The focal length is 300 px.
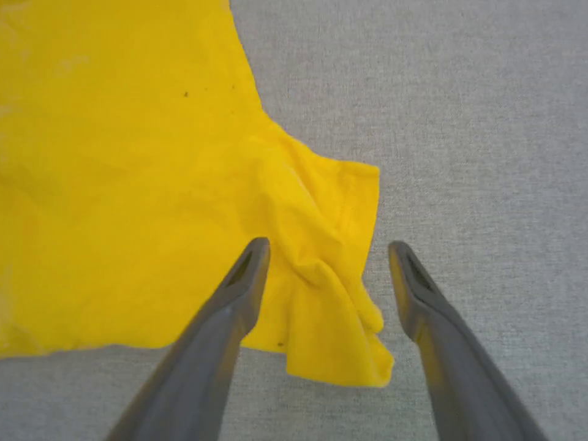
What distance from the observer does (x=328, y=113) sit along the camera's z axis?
7.00 inches

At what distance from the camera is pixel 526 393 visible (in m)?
0.13

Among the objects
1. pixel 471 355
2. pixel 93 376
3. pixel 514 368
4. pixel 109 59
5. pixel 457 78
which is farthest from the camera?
pixel 109 59

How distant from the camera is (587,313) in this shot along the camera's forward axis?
13.1 cm

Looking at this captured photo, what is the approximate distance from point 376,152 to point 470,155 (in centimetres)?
5.2

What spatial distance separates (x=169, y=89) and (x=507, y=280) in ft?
0.72

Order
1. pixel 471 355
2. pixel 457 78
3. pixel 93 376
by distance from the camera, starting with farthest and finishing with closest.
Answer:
1. pixel 457 78
2. pixel 93 376
3. pixel 471 355

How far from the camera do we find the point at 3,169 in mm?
182

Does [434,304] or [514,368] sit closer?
[434,304]

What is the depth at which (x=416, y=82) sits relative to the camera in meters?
0.18

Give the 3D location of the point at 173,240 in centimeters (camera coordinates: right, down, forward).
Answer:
(-6.4, 1.1, 16.5)

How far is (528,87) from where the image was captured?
0.552ft

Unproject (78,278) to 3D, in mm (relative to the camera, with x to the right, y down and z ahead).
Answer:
(-114, 31, 165)

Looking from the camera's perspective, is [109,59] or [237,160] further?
[109,59]

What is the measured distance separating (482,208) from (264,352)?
0.14m

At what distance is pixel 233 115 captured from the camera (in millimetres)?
182

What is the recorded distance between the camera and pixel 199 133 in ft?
0.60

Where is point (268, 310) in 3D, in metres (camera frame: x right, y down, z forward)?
(-0.012, 0.044, 0.148)

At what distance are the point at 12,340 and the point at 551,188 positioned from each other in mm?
293

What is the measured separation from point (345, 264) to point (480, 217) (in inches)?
3.04

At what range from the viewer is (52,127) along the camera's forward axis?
7.52 inches

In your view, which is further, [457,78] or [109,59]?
[109,59]

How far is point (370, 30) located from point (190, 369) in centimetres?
21.3
